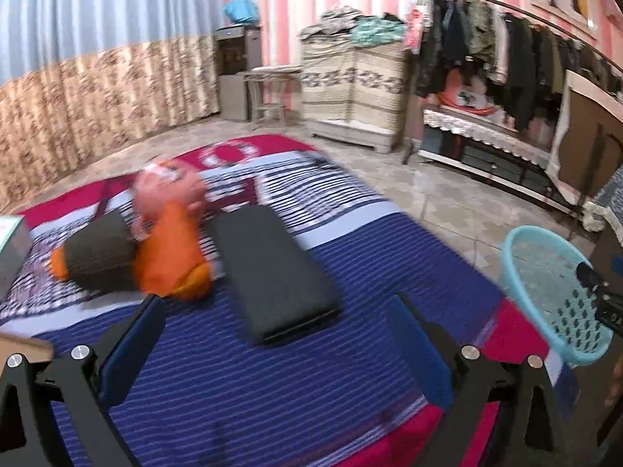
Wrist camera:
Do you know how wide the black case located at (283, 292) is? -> about 2.9in
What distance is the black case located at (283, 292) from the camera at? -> about 8.2in
